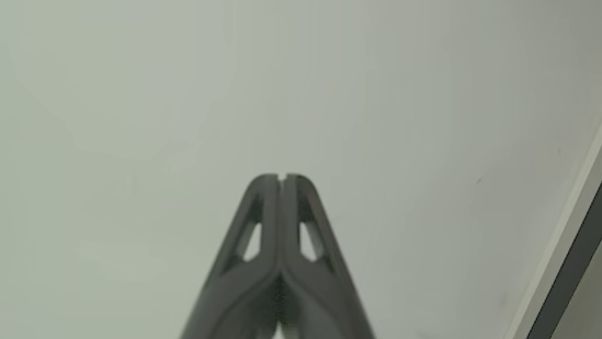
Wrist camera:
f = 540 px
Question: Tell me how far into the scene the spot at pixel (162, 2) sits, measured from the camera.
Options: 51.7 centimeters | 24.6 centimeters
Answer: 51.7 centimeters

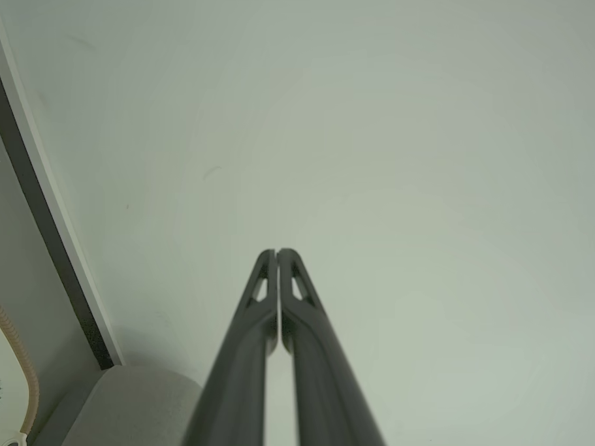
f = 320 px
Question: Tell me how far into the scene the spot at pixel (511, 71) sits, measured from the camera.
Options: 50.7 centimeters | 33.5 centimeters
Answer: 50.7 centimeters

